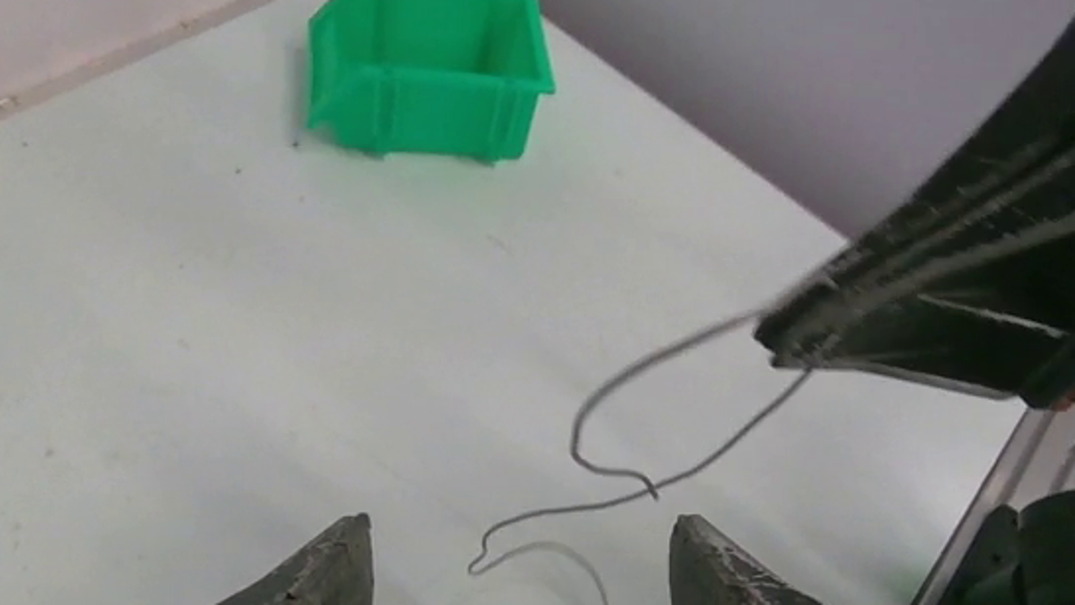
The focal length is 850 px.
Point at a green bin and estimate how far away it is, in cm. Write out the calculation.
Pixel: (428, 48)
Endpoints: (309, 60), (549, 73)
Span in pixels = √((549 − 309)² + (73 − 60)²) = 240 px
Actual span ≈ 18.6 cm
Distance = focal length × actual span / span in pixels = 850 × 18.6 / 240 = 65.9 cm
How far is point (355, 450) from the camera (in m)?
0.536
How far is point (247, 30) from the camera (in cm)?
70.9
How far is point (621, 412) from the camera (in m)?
0.594
